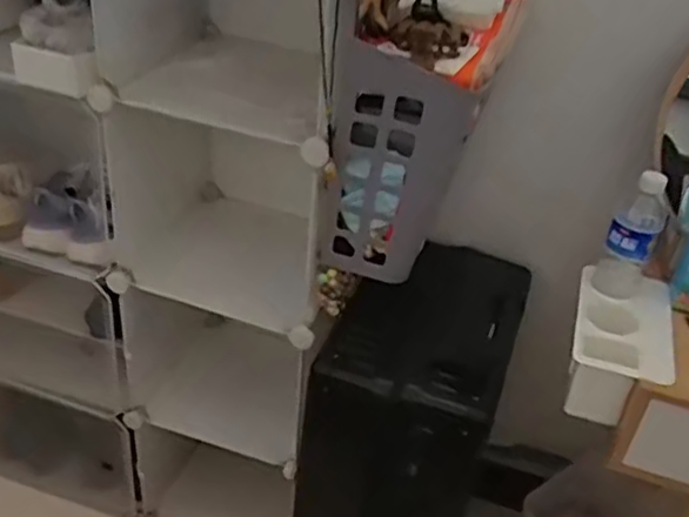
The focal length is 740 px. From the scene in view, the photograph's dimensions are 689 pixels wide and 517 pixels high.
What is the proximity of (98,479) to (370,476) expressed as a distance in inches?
26.15

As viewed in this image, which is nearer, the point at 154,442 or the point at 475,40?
the point at 475,40

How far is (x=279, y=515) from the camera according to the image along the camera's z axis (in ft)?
4.523

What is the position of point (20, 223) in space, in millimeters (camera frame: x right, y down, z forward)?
(-541, -58, 1234)

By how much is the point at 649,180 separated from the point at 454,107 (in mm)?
303

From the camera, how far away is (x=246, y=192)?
1.336 meters

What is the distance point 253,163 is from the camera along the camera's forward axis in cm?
126.0

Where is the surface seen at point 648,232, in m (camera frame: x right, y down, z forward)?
(0.416, -0.036, 1.012)

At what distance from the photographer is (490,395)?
1020mm

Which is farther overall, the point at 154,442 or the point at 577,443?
the point at 577,443

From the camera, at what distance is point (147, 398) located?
1356 mm

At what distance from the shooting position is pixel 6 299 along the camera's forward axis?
1275mm

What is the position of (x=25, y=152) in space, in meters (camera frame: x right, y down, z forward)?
(-0.534, -0.178, 1.235)

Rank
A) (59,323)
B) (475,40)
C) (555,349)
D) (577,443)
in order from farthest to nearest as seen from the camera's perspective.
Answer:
(577,443) → (555,349) → (59,323) → (475,40)

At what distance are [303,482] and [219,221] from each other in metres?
0.521

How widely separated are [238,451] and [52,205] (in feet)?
1.756

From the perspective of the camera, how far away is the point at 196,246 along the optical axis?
4.803 feet

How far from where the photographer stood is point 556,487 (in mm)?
1381

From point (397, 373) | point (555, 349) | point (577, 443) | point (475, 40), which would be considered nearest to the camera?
point (475, 40)

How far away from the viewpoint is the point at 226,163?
4.273ft

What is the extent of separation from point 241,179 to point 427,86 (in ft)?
1.751

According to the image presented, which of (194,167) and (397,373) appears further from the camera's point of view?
(194,167)

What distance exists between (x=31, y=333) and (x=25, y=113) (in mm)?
387
